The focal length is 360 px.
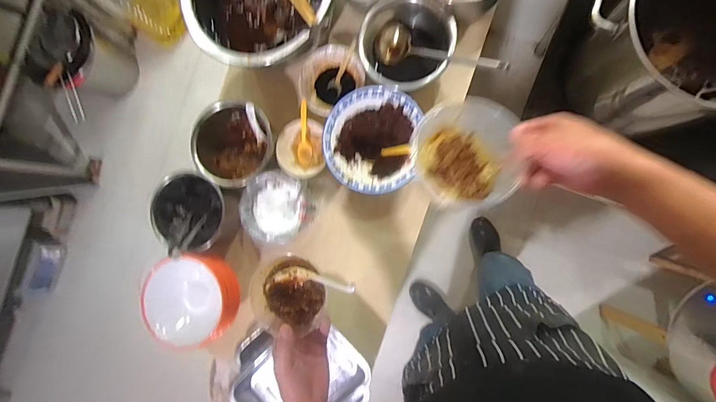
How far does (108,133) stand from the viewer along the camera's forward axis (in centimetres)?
150.4

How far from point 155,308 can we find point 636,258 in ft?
4.84

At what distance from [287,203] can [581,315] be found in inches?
49.18

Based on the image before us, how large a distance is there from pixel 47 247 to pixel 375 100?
156.4 cm

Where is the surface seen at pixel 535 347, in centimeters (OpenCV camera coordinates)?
(24.0, 19.8, 49.2)

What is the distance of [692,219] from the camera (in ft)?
1.06

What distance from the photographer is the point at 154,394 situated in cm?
110.7

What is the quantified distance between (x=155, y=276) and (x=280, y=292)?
11.94 inches

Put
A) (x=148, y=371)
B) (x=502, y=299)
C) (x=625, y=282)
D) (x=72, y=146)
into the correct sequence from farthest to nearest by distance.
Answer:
1. (x=72, y=146)
2. (x=625, y=282)
3. (x=148, y=371)
4. (x=502, y=299)

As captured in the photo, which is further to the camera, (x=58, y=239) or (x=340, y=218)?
(x=58, y=239)

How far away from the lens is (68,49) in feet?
4.42

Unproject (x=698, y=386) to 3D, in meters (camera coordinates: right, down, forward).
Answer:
(0.811, 0.442, 0.868)

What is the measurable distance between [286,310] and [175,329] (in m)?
0.28

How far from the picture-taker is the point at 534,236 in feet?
4.41

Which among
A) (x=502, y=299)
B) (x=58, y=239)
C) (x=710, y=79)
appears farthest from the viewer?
(x=58, y=239)

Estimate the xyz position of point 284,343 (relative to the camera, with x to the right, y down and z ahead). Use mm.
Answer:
(-98, 190, 487)

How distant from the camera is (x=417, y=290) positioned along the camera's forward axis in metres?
1.42

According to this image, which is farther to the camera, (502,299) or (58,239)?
(58,239)

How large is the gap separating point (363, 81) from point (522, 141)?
0.40 metres

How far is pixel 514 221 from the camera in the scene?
1.35 m

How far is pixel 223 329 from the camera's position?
2.236 feet

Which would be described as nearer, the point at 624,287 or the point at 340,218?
the point at 340,218

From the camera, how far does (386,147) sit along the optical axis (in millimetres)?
707
